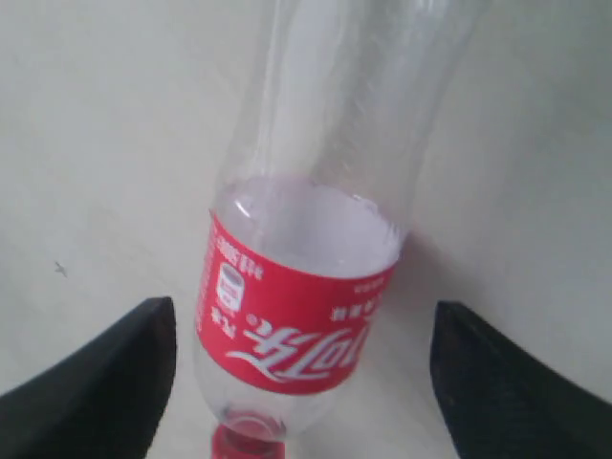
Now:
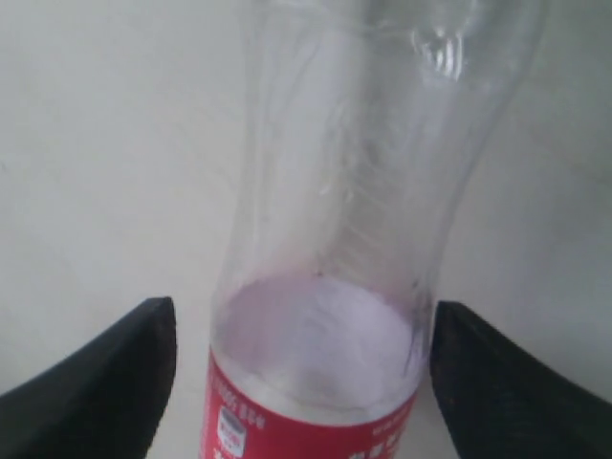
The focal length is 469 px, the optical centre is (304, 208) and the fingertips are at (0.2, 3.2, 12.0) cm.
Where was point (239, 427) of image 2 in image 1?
[238, 280]
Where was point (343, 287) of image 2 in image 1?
[336, 194]
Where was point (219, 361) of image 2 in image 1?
[222, 221]
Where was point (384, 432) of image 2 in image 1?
[364, 294]
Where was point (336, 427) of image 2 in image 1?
[323, 278]
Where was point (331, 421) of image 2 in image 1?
[320, 272]
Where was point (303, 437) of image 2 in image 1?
[295, 286]
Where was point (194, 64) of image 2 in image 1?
out of view
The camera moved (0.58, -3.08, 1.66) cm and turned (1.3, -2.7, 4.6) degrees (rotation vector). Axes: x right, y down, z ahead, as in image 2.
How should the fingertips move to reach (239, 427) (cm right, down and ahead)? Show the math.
Same point in image 1: (238, 280)
Lens distortion: small
Corrected for the turn = (238, 280) rotated by (-1.3, 2.7, -4.6) degrees = (267, 295)
Disparity in y = 295 - 427 = -132 px
Pixels from centre = 295 - 208 = 87 px
Depth = (focal length * move down - pixels from centre * move ahead) / disparity = (469 * (-3.08) - 87 * 1.66) / (-132) = (-1444.52 - 144.42) / (-132) = -1588.94 / (-132) = 12.0 cm
Right of the camera = (x - centre x) * depth / focal length = (239 - 304) * 12.0 / 469 = -1.7 cm
Down from the camera = (y - centre y) * depth / focal length = (427 - 208) * 12.0 / 469 = 5.6 cm
Offset = (right, down, depth) - fingertips = (-1.7, 5.6, 12.0) - (0.2, 3.2, 12.0) = (-1.9, 2.4, 0.0) cm
Is that point where the fingertips would close? no
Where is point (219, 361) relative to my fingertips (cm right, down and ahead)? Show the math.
Same point in image 1: (222, 221)
Lens distortion: small
Corrected for the turn = (222, 221) rotated by (-1.3, 2.7, -4.6) degrees = (246, 237)
Disparity in y = 237 - 361 = -124 px
Pixels from centre = 237 - 208 = 29 px
Depth = (focal length * move down - pixels from centre * move ahead) / disparity = (469 * (-3.08) - 29 * 1.66) / (-124) = (-1444.52 - 48.14) / (-124) = -1492.66 / (-124) = 12.0 cm
Right of the camera = (x - centre x) * depth / focal length = (219 - 304) * 12.0 / 469 = -2.2 cm
Down from the camera = (y - centre y) * depth / focal length = (361 - 208) * 12.0 / 469 = 3.9 cm
Offset = (right, down, depth) - fingertips = (-2.2, 3.9, 12.0) - (0.2, 3.2, 12.0) = (-2.4, 0.7, 0.0) cm
Is that point where the fingertips would close? maybe
